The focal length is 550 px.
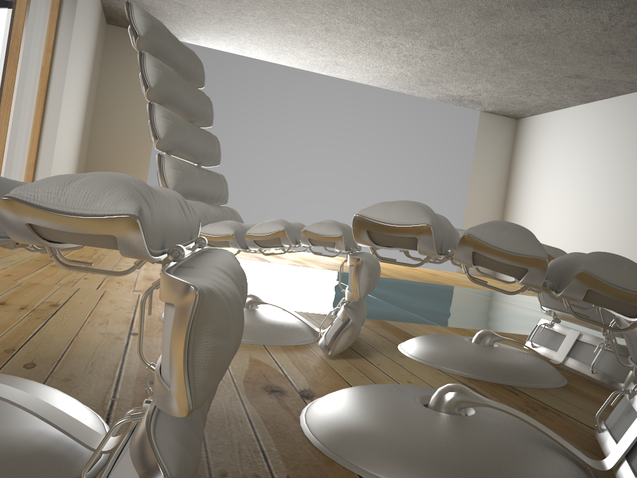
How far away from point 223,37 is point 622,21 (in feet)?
13.8

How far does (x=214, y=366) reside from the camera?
53 centimetres

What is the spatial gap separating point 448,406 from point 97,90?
6.74m

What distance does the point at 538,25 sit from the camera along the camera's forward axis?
495 cm

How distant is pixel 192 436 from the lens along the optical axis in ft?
2.07

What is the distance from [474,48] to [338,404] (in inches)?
213

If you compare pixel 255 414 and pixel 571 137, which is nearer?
pixel 255 414

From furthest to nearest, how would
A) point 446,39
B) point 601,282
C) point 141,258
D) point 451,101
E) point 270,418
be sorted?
point 451,101 > point 446,39 > point 270,418 > point 601,282 > point 141,258

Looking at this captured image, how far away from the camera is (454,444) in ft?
2.96

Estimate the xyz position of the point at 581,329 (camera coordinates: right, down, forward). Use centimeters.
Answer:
(156, 63, 327)

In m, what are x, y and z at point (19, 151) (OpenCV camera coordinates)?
(-2.28, -0.54, 4.20)

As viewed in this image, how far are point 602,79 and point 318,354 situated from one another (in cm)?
581

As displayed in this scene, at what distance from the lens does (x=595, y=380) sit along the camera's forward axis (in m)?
1.84

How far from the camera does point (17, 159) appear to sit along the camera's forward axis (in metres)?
4.16

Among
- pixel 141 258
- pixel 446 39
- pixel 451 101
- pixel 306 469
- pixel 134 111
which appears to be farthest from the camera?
pixel 451 101

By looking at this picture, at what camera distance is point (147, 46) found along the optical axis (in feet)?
5.72

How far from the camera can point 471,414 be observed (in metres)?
1.05

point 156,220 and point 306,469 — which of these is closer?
point 156,220

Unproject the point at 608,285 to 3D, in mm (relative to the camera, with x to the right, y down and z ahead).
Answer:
(385, 84, 733)

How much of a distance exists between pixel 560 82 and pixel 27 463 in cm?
684

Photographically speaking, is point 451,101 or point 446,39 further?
point 451,101

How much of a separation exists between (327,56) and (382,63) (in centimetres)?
68

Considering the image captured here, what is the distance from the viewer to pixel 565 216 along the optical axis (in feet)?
23.5
